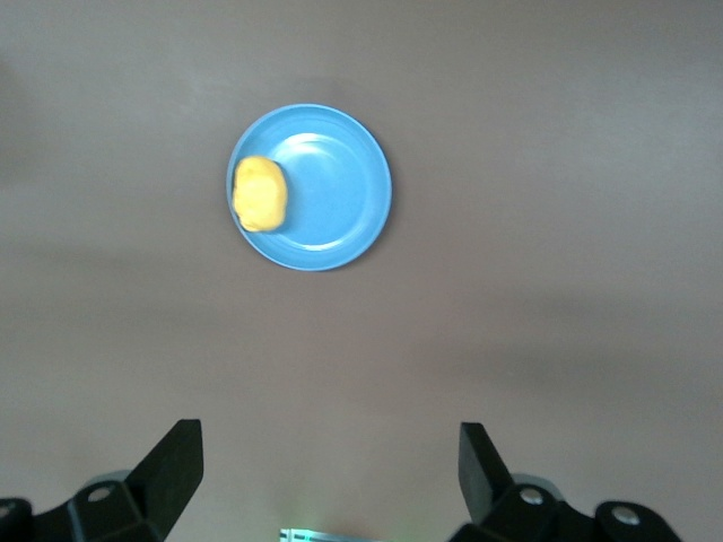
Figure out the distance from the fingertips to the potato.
39.3 centimetres
